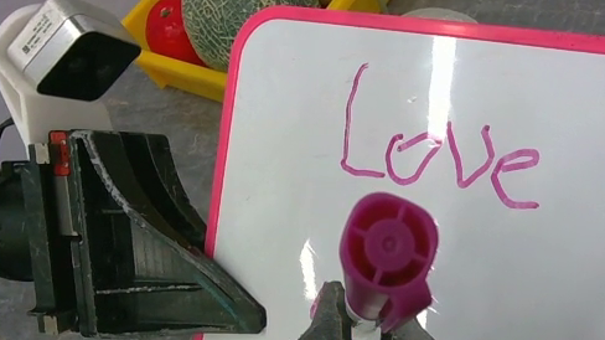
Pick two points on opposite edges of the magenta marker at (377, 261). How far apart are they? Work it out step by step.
Actual size ≈ 1.2 cm
Edges: (340, 257), (431, 268)
Size in the image = √((431 - 340)² + (268 - 257)²) = 92 px
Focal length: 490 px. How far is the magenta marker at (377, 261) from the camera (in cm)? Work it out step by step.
Distance = focal length × actual size / size in the image = 490 × 1.2 / 92 = 6.4 cm
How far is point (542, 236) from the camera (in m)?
0.182
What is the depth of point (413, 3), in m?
0.478
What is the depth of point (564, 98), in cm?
17.5
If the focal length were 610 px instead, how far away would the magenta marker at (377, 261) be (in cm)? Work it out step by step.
Distance = focal length × actual size / size in the image = 610 × 1.2 / 92 = 8.0 cm
